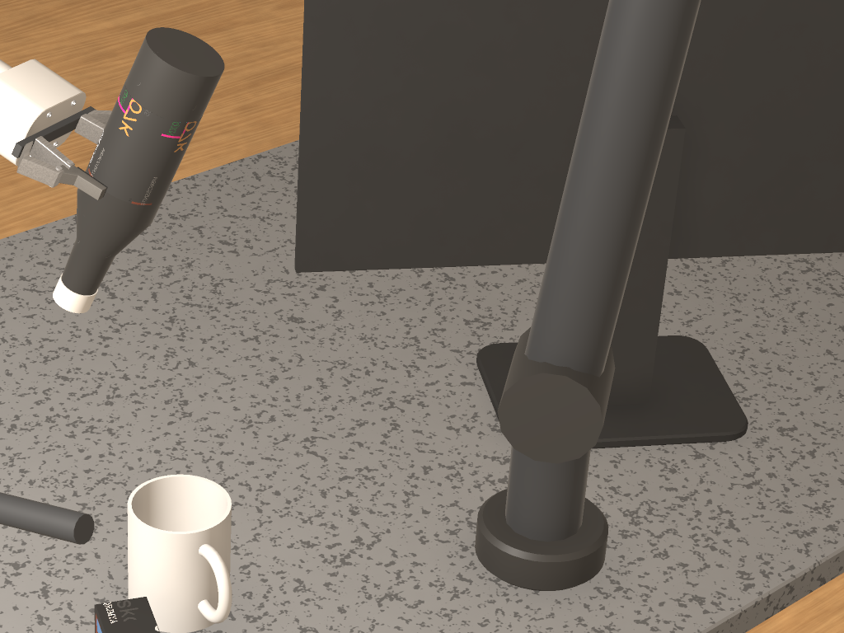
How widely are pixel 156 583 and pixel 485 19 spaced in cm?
52.1

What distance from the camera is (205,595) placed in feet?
5.42

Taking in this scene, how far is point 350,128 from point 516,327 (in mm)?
359

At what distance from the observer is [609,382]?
1.70 metres

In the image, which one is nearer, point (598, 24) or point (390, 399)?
point (598, 24)

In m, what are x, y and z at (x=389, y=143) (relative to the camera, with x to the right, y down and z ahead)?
(-0.027, -0.143, 1.815)

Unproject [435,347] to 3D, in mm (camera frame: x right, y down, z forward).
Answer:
(13, 29, 2045)

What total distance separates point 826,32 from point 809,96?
0.190 ft

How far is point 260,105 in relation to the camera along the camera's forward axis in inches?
160.67

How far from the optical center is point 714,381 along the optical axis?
2.00m

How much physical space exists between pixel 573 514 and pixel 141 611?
1.145 ft

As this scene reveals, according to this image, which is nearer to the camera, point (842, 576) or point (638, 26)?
point (638, 26)

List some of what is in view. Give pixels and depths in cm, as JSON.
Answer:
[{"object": "mug", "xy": [180, 560], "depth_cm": 162.6}]

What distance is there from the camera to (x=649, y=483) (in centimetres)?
187.2

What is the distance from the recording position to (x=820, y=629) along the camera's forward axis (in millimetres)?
2819

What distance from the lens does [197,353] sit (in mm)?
2011

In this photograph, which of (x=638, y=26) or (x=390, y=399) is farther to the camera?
(x=390, y=399)

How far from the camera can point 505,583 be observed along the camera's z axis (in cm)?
173.9
